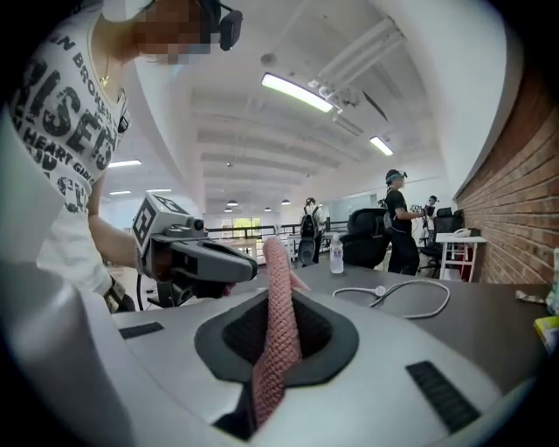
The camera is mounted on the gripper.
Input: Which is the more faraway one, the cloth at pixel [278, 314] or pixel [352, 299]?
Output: pixel [352, 299]
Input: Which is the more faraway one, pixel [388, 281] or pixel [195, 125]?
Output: pixel [195, 125]
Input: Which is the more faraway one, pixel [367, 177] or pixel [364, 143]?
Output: pixel [367, 177]
